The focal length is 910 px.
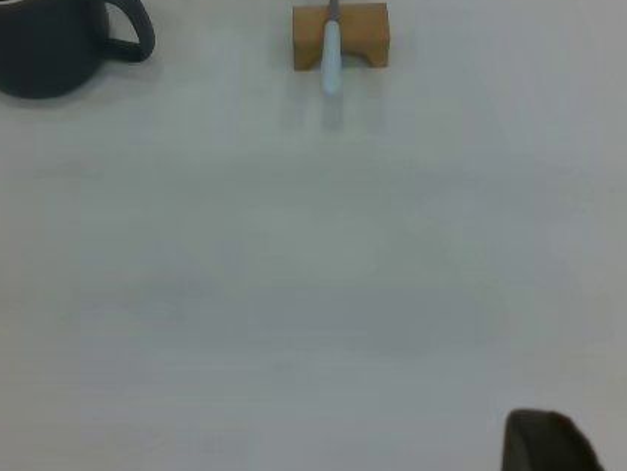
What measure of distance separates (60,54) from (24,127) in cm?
5.2

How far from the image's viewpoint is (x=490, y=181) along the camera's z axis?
0.548m

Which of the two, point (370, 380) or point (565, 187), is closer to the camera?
point (370, 380)

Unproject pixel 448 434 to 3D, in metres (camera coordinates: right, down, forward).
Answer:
(0.069, 0.102, 0.472)

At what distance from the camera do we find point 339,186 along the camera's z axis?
1.785 feet

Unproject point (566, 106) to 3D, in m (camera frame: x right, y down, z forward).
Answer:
(0.157, -0.080, 0.576)

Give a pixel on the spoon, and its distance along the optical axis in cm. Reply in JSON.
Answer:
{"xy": [332, 32], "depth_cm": 55.2}

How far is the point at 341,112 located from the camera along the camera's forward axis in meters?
0.571

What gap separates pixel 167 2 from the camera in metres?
0.612

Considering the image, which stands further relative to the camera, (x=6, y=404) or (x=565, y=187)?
(x=565, y=187)

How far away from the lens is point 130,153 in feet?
1.809

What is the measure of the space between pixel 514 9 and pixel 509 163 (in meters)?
0.124

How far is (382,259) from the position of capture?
520mm

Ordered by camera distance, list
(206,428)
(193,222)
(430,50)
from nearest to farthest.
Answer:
(206,428) < (193,222) < (430,50)

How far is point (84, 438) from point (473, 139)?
0.945 feet

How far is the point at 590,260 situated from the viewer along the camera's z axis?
0.524 metres

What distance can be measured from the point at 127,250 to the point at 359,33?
197 mm

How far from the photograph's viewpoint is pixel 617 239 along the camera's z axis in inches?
20.90
